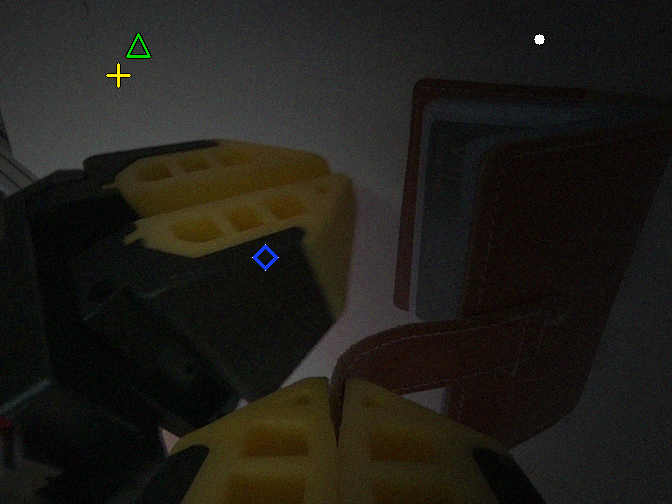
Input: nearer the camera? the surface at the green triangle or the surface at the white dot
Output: The surface at the white dot sits closer.
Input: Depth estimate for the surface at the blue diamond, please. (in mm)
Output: It's 91 mm away.
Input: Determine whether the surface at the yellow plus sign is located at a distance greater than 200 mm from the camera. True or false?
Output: True.
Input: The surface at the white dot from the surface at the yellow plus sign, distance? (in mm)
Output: Looks like 264 mm.
